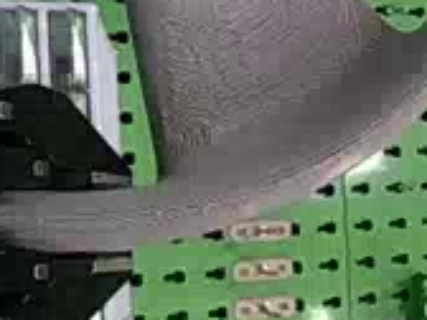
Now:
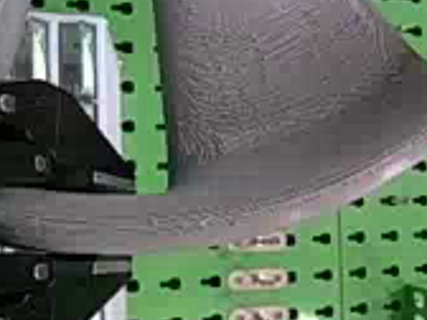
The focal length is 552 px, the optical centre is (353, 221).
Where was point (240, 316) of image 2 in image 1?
[245, 308]
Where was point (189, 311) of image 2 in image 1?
[194, 304]
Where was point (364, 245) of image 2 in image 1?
[372, 233]
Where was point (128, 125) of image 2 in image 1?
[125, 117]
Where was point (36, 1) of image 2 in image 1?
out of view
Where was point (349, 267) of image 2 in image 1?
[356, 256]
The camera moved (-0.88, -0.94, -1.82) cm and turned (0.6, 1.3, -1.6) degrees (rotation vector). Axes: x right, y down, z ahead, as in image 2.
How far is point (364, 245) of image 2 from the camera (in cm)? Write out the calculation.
Match in image 1: (372, 233)
Lens distortion: small
With the camera's turn undone = (372, 233) rotated by (-0.6, -1.3, 1.6) degrees = (359, 239)
Parallax in y = 239 − 245 = -6 px, too small to triangulate
Estimated depth ≈ 75.9 cm
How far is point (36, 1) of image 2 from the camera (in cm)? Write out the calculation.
Match in image 1: out of view, so can't triangulate
Estimated depth ≈ 65.3 cm
